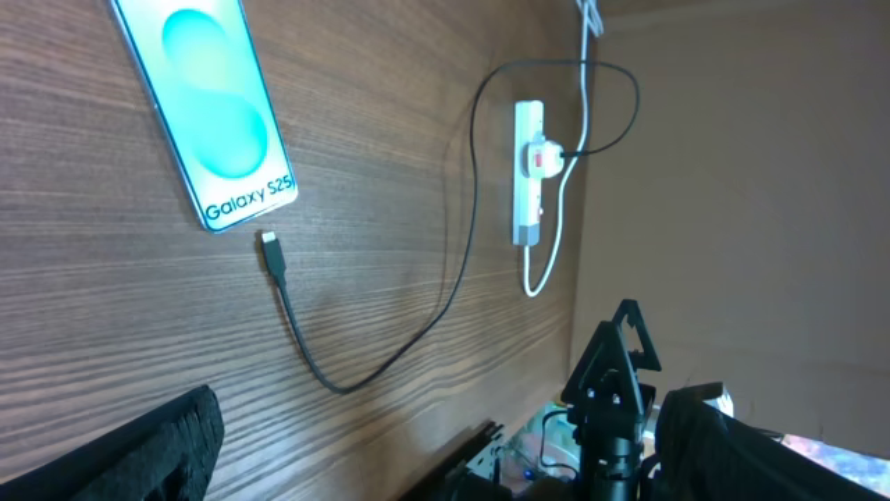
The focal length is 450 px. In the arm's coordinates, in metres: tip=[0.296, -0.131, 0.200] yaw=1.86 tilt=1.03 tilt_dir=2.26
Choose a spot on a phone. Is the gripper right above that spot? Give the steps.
Phone: at (187, 36)
Where the gripper would land: (61, 289)
Offset right in the picture ≈ 0.060 m
Offset up in the picture ≈ 0.131 m
Picture right, in the arm's axes = (cos(yaw), sin(yaw)) = (cos(1.86), sin(1.86)) = (-0.285, 0.958)
Picture up, in the arm's axes = (-sin(yaw), cos(yaw)) = (-0.958, -0.285)
Move = offset right × picture right + offset up × picture up = 0.060 × (-0.285, 0.958) + 0.131 × (-0.958, -0.285) = (-0.143, 0.020) m
Target = tip + move = (0.296, -0.131) + (-0.143, 0.020) = (0.153, -0.111) m
Length of the move = √((-0.143)² + 0.020²) = 0.144 m
Lined up (within 0.02 m)? 0.144 ≥ 0.02, so no
